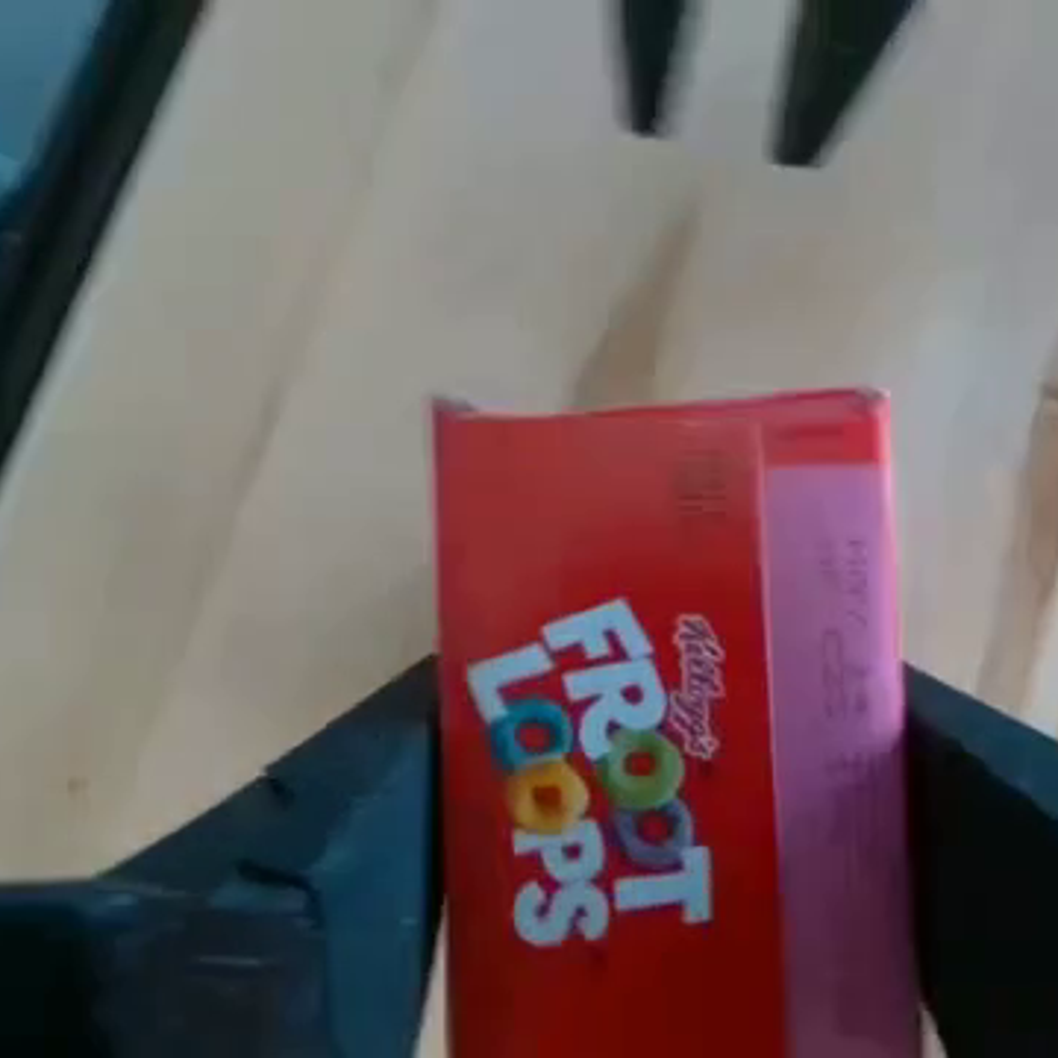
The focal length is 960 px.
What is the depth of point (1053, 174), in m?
0.222
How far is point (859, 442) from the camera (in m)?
0.085
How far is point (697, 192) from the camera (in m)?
0.218
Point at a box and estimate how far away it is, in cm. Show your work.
Location: (668, 642)
Edge pixels: (443, 738), (901, 722)
Size in the image = sqrt((901 - 443)^2 + (738 - 722)^2) = 458 px
Physical size: about 4.0 cm
Depth = focal length * physical size / size in the image = 960 * 4.0 / 458 = 8.4 cm
